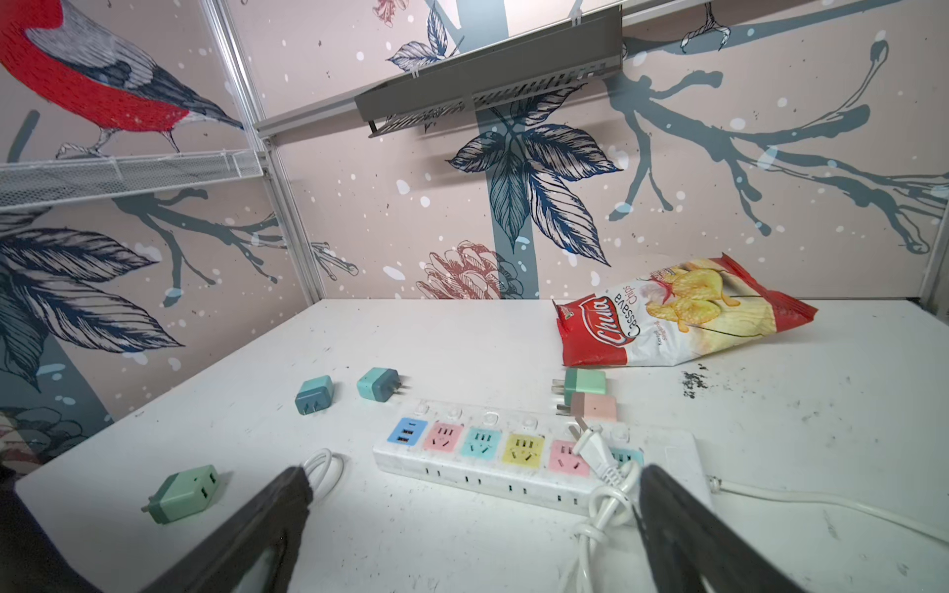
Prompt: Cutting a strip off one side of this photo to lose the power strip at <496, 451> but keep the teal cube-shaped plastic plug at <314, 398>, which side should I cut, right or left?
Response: Right.

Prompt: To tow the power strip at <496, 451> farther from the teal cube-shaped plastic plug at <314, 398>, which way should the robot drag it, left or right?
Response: Right.

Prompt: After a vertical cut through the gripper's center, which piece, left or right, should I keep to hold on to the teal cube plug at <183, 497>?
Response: Left.

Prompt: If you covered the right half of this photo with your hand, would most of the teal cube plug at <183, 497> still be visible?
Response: Yes.

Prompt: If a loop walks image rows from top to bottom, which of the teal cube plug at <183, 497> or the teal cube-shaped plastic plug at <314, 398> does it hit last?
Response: The teal cube plug.

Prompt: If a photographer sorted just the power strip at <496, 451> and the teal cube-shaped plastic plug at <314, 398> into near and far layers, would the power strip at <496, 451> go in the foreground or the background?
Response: The foreground.

